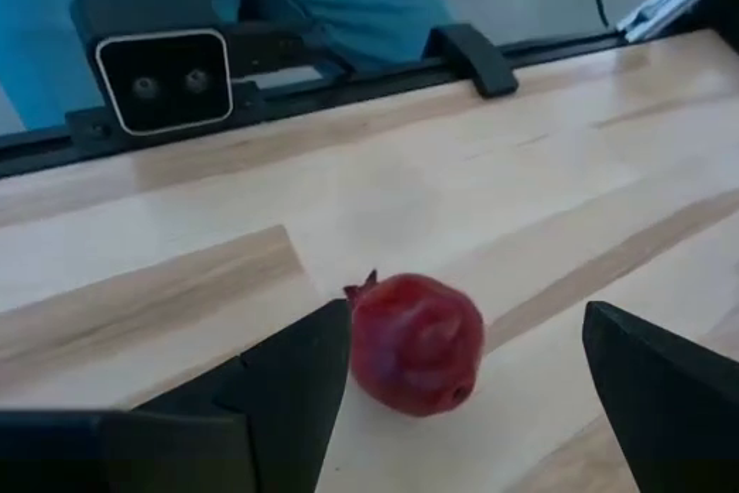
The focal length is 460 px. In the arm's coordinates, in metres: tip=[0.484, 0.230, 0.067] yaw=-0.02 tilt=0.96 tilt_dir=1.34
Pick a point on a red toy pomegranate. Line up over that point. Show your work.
Red toy pomegranate: at (414, 342)
Where the gripper would land: (428, 362)
Error right in the image ≈ -0.004 m
Error up in the image ≈ 0.005 m
Image right, in the arm's axes = (cos(yaw), sin(yaw)) = (cos(-0.02), sin(-0.02)) = (1.000, -0.020)
Image up, in the arm's axes = (-sin(yaw), cos(yaw)) = (0.020, 1.000)
Move = error right × image right + error up × image up = -0.004 × (1.000, -0.020) + 0.005 × (0.020, 1.000) = (-0.004, 0.005) m
Goal = tip + move = (0.484, 0.230) + (-0.004, 0.005) = (0.480, 0.235) m
Distance to move = √((-0.004)² + 0.005²) = 0.006 m
Lined up to begin with (within 0.02 m)? 0.006 < 0.02, so yes
